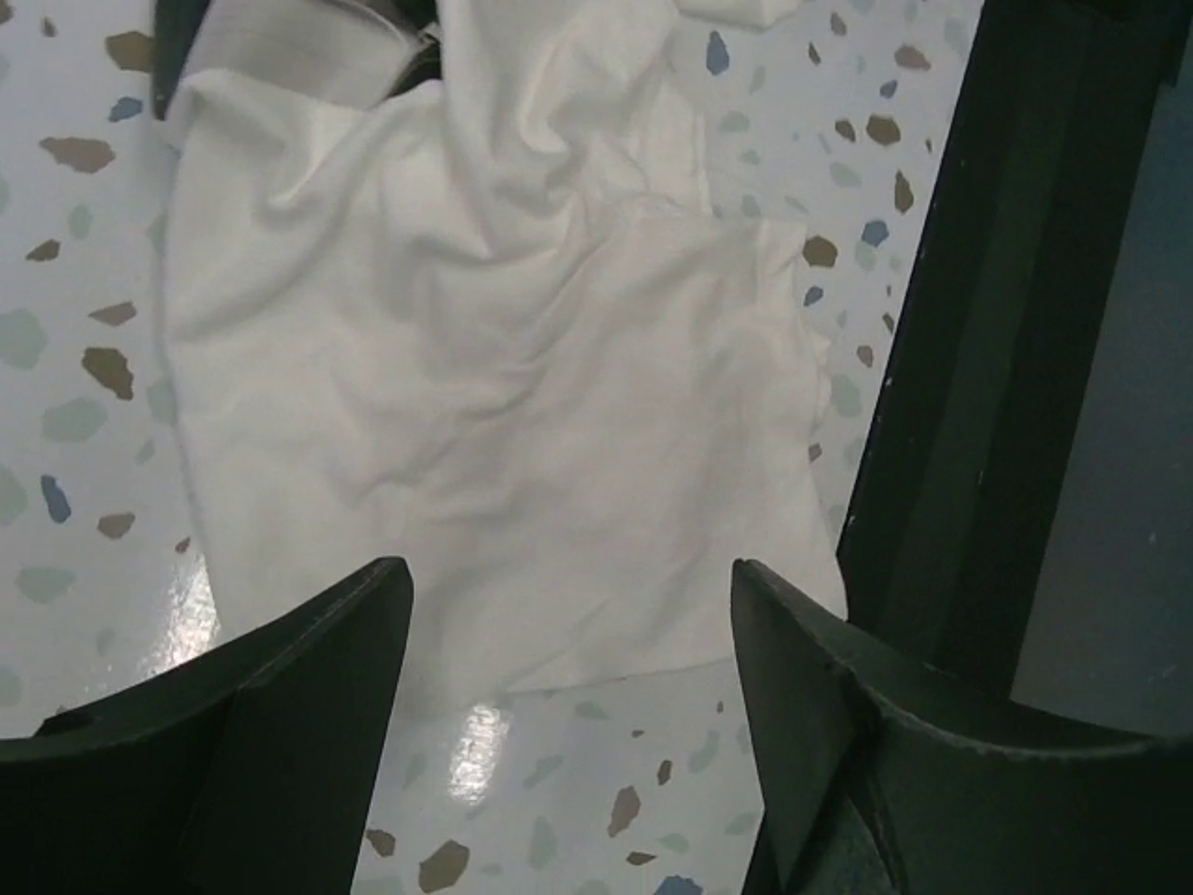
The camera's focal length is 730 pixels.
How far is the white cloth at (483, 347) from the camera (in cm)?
29.0
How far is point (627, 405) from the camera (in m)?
0.300
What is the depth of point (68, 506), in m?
0.241
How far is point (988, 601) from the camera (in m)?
0.347
